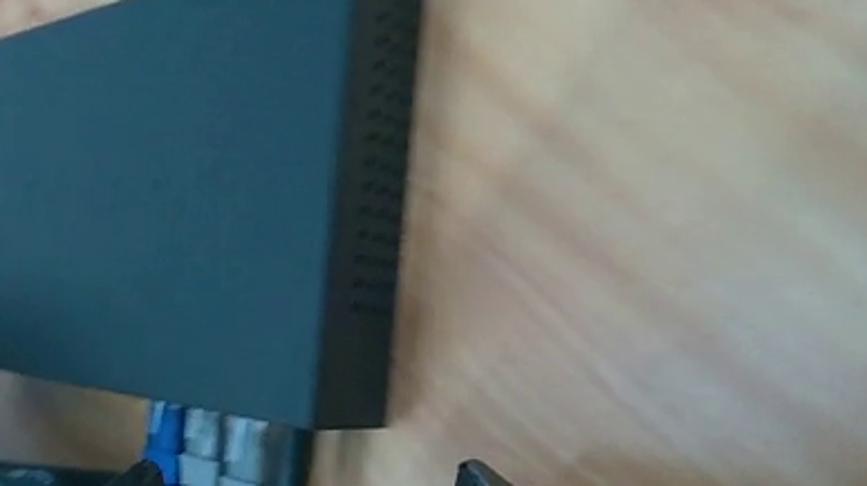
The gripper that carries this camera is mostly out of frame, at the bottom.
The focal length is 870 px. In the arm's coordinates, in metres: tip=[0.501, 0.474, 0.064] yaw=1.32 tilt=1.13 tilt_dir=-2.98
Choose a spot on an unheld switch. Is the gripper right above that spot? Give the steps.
Unheld switch: pixel (160, 189)
Where the gripper would land: (440, 475)
Error right in the image ≈ -0.058 m
Error up in the image ≈ 0.067 m
Image right, in the arm's axes = (cos(yaw), sin(yaw)) = (cos(1.32), sin(1.32)) = (0.248, 0.969)
Image up, in the arm's axes = (-sin(yaw), cos(yaw)) = (-0.969, 0.248)
Move = error right × image right + error up × image up = -0.058 × (0.248, 0.969) + 0.067 × (-0.969, 0.248) = (-0.079, -0.040) m
Goal = tip + move = (0.501, 0.474) + (-0.079, -0.040) = (0.422, 0.434) m
Length of the move = √((-0.079)² + (-0.040)²) = 0.089 m
Lined up (within 0.02 m)? 0.089 ≥ 0.02, so no
